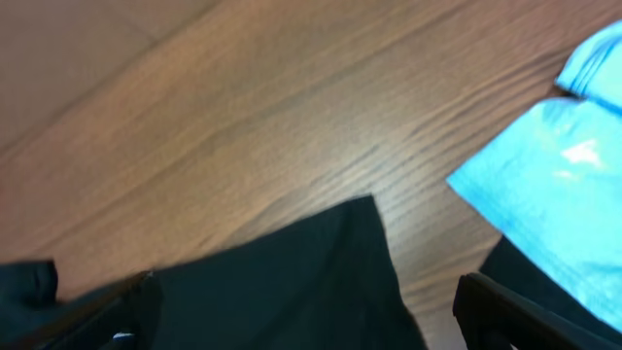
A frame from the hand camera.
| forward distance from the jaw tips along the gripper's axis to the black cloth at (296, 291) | 15.2 centimeters |
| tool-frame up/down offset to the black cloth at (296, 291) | 15.3 centimeters down |
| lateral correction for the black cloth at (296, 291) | 1.2 centimeters to the left |
